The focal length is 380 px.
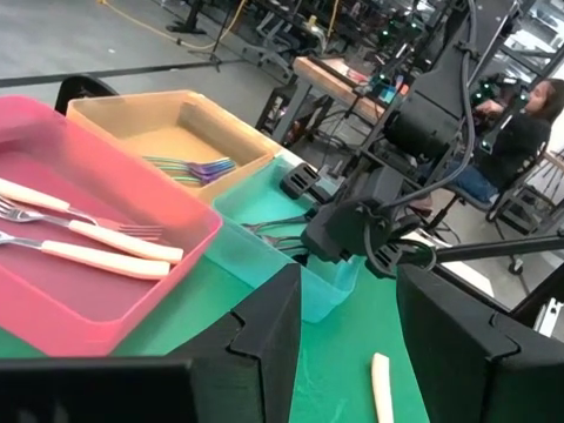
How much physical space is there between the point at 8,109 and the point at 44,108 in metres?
0.03

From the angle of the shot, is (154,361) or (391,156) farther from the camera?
(391,156)

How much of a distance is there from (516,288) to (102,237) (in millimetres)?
3488

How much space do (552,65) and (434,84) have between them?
523.8 cm

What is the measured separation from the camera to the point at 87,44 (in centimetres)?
288.5

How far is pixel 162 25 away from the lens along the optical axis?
4170mm

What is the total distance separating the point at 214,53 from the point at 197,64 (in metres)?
0.56

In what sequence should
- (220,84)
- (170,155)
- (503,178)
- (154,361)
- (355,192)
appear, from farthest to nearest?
(220,84) → (503,178) → (170,155) → (355,192) → (154,361)

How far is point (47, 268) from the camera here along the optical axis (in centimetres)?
34.7

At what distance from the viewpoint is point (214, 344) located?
6.3 centimetres

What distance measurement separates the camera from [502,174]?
205.2cm

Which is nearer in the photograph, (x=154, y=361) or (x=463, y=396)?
(x=154, y=361)

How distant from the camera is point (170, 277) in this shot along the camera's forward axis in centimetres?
33.8

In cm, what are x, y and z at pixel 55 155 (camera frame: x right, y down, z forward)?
(-25.0, -6.2, 44.4)

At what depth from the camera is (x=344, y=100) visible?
6.061 ft

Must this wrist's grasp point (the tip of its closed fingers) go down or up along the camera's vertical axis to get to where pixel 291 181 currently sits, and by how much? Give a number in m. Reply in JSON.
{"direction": "up", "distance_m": 0.059}

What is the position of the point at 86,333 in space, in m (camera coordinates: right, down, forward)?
(-0.129, 0.080, 0.261)

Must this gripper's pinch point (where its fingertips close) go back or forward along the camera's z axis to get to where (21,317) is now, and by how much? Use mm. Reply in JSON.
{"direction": "forward", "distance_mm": 166}

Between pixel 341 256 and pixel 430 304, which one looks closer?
pixel 430 304

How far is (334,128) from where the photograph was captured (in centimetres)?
312.3

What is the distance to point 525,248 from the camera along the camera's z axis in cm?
57.2

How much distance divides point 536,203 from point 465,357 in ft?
16.73

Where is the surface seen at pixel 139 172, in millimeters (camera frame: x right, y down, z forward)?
(-152, -42, 422)

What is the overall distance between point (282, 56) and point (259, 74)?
525 millimetres

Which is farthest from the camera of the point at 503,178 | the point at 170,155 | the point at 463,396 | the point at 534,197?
the point at 534,197

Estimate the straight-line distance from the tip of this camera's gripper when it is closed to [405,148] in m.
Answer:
0.29

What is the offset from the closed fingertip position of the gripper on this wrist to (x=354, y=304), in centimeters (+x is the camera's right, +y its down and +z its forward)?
(7.8, 10.6, 39.8)
